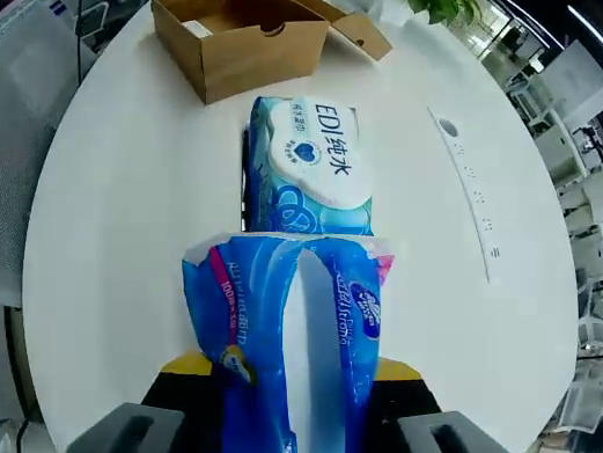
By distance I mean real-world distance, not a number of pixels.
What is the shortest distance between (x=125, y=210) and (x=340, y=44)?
425 mm

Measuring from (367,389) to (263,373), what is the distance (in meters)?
0.035

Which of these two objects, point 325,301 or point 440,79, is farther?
point 440,79

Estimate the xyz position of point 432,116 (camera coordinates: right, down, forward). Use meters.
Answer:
(0.213, -0.182, 0.329)

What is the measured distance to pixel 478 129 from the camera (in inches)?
14.61

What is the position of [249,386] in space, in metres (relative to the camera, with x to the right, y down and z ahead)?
(-0.016, 0.049, 0.063)

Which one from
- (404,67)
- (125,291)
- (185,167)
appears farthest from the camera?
(404,67)

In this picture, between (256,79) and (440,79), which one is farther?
(440,79)

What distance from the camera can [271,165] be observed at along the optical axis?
6.03 inches

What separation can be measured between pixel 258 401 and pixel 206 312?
0.038 m

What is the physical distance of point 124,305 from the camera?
0.157 m

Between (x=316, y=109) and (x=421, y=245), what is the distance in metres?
0.171

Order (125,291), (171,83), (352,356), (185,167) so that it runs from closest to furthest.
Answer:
(352,356), (125,291), (185,167), (171,83)

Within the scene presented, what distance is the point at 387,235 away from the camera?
231 mm

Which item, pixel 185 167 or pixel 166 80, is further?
pixel 166 80

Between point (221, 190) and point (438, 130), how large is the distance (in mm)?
328

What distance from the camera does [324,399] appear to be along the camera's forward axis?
0.209 ft

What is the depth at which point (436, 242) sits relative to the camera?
0.245 meters

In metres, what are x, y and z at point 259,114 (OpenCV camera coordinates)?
(-0.033, -0.094, 0.186)

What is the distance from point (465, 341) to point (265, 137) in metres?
0.296

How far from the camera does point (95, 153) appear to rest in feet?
0.630

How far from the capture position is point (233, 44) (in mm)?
182

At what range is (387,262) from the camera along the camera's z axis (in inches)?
4.05
